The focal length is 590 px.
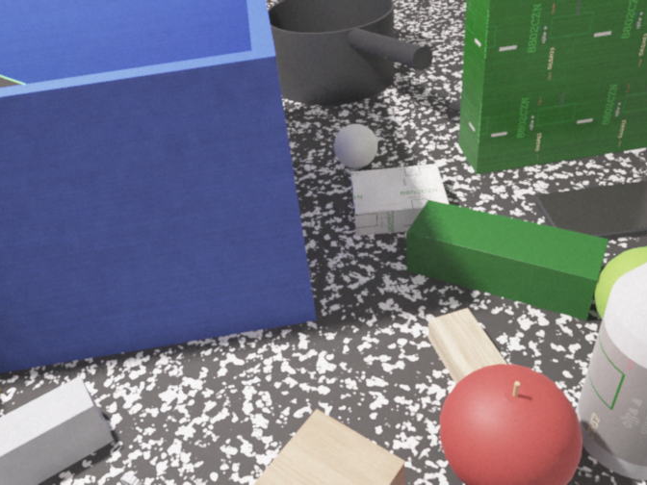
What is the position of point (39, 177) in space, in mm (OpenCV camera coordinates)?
(-175, -40, 361)

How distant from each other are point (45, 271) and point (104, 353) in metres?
0.091

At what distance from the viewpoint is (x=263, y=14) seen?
389mm

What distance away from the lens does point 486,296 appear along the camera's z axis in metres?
0.474

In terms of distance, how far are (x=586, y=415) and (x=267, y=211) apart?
0.238 m

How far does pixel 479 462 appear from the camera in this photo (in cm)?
31.1

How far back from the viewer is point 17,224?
0.380 metres

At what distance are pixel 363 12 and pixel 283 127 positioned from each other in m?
0.539

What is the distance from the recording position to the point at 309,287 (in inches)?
17.65

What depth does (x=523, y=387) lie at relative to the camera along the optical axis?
32.2 cm

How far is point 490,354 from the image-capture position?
40.5 centimetres

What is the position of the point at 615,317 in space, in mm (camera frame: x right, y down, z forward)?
(151, 38, 303)

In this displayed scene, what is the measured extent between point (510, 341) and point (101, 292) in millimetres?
302

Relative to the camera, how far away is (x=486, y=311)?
0.462 meters

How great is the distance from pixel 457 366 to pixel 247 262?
0.538 ft

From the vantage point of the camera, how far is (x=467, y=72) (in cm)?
58.3

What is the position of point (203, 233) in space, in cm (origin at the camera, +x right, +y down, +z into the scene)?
(-8.3, -0.6, 40.4)

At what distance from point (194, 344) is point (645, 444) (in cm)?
31.5
